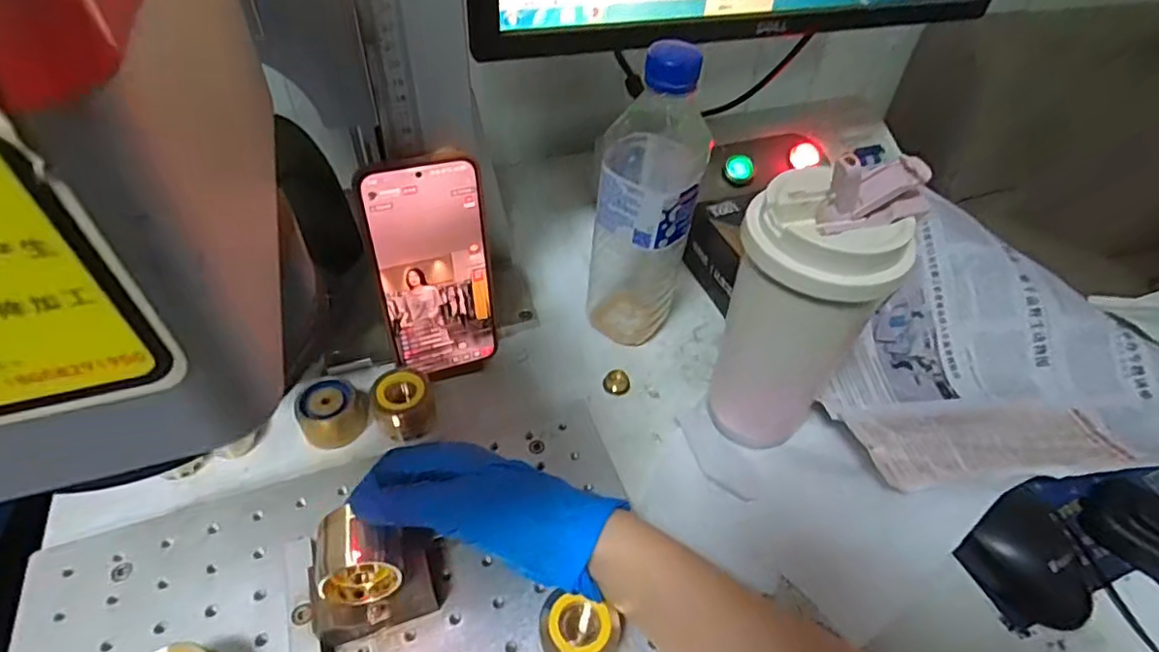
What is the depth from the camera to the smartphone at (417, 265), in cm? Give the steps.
Edge pixels: (413, 158), (457, 374)
True size across the view ≈ 15.1 cm
Apparent size = √((457 − 413)² + (374 − 158)²) = 220 px
Focal length ≈ 600 px
Distance from the camera = focal length × true size ÷ apparent size = 600 × 15.1 ÷ 220 = 41.2 cm
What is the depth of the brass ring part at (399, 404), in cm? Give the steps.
Edge pixels: (403, 368), (403, 441)
True size across the view ≈ 5.1 cm
Apparent size = 441 − 368 = 73 px
Distance from the camera = focal length × true size ÷ apparent size = 600 × 5.1 ÷ 73 = 41.9 cm
